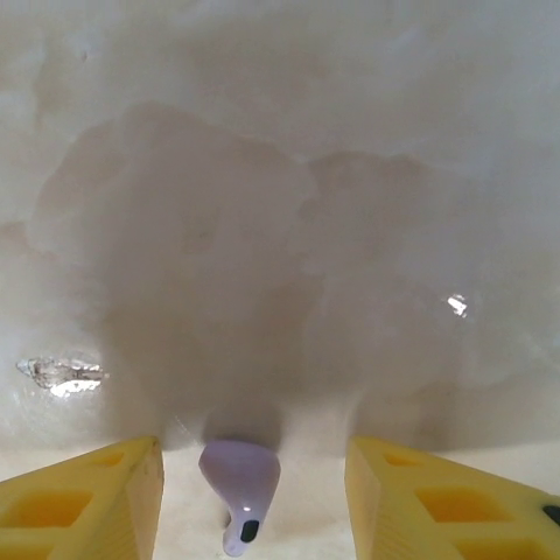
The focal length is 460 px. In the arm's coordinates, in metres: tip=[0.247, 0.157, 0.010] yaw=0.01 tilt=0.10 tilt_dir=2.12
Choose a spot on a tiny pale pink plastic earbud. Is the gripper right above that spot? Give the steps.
Tiny pale pink plastic earbud: at (243, 471)
Going straight down, the gripper lands at: (255, 458)
Gap right in the image ≈ -0.002 m
Gap up in the image ≈ 0.000 m
Image right, in the arm's axes = (cos(yaw), sin(yaw)) = (cos(0.01), sin(0.01)) = (1.000, 0.010)
Image up, in the arm's axes = (-sin(yaw), cos(yaw)) = (-0.010, 1.000)
Move = gap right × image right + gap up × image up = -0.002 × (1.000, 0.010) + 0.000 × (-0.010, 1.000) = (-0.002, 0.000) m
New position = tip + move = (0.247, 0.157) + (-0.002, 0.000) = (0.245, 0.157) m
Length of the move = √((-0.002)² + 0.000²) = 0.002 m
Lined up (within 0.02 m)? 0.002 < 0.02, so yes
